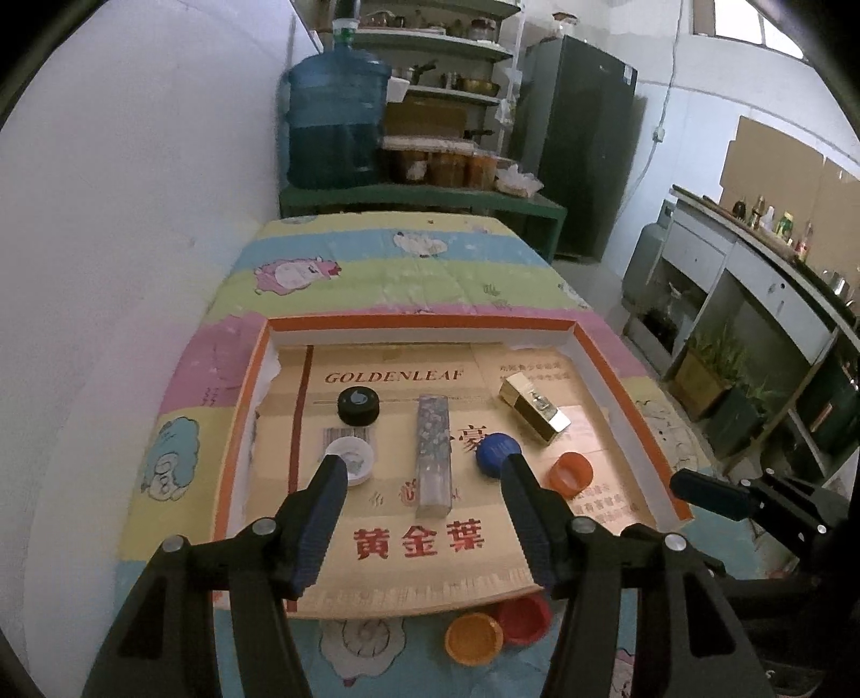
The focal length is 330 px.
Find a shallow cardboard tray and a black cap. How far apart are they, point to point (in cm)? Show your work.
Shallow cardboard tray: at (425, 324), depth ≈ 29.3 cm
Black cap: at (358, 406), depth ≈ 22.2 cm
Offset across the image ≈ 8.1 cm
Depth offset = 29.3 − 22.2 = 7.1 cm
Straight-line distance = √(offset across the image² + depth offset²) = √(8.1² + 7.1²) = 10.8 cm
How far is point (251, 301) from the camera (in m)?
0.339
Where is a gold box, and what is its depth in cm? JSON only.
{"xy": [534, 407], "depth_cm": 23.5}
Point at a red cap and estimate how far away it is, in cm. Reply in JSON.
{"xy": [524, 618], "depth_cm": 13.8}
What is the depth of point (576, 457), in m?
0.214
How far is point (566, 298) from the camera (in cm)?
42.2
